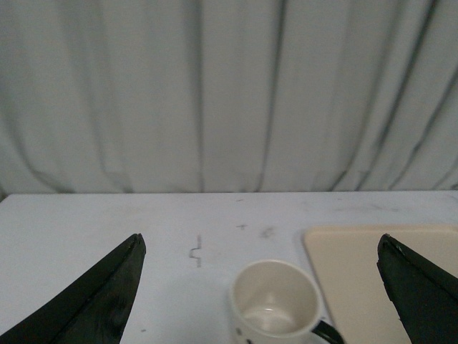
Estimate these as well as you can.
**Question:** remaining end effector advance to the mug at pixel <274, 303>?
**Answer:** 0.16 meters

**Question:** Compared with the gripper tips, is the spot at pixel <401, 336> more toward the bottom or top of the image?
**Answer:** bottom

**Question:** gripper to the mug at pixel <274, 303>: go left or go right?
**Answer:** right

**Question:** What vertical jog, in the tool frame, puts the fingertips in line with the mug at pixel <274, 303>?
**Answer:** down 0.26 meters

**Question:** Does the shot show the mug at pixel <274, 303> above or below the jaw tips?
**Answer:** below

